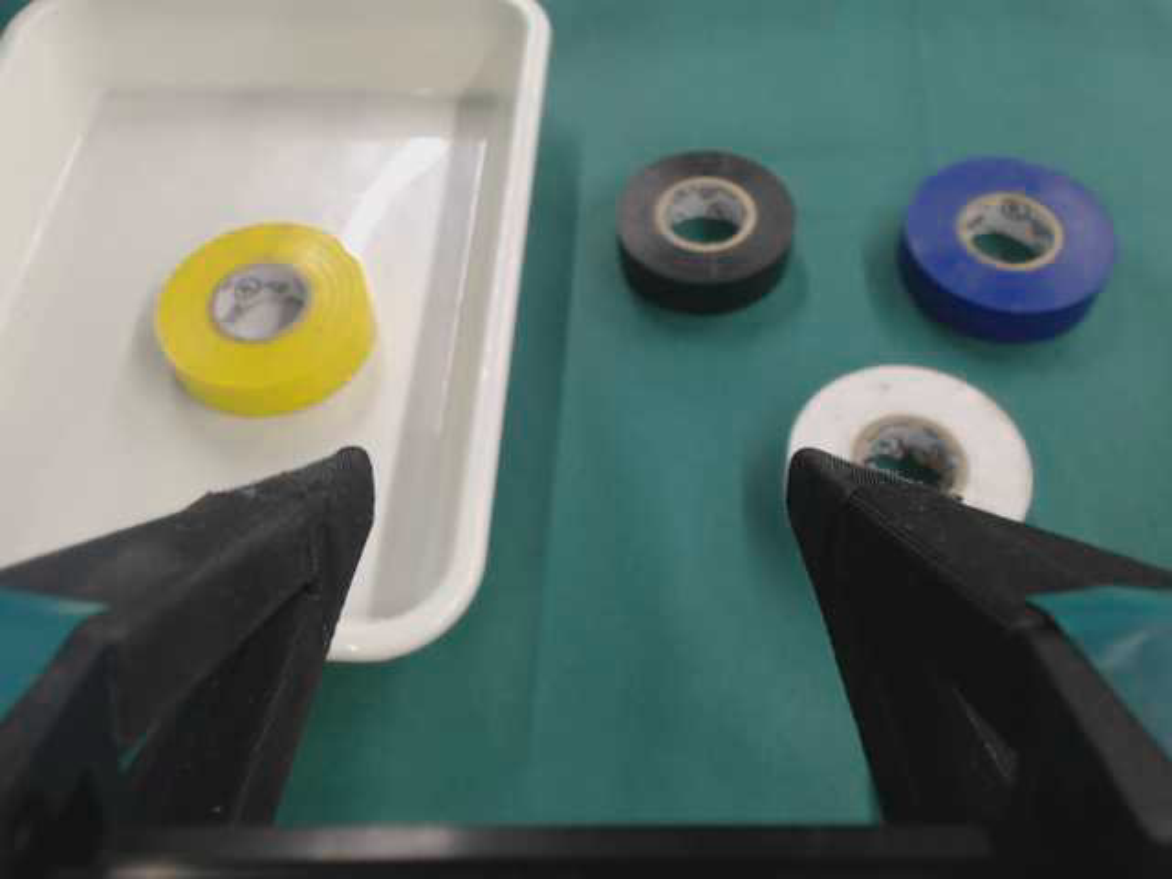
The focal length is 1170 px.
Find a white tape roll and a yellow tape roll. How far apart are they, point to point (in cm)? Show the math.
White tape roll: pixel (912, 422), depth ≈ 38.6 cm
Yellow tape roll: pixel (262, 315), depth ≈ 43.2 cm
Difference across the image ≈ 23.1 cm
Depth difference = 43.2 - 38.6 = 4.6 cm
Total distance = √(difference across the image² + depth difference²) = √(23.1² + 4.6²) = 23.6 cm
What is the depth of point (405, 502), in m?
0.396
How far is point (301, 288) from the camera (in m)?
0.425
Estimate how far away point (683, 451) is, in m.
0.404
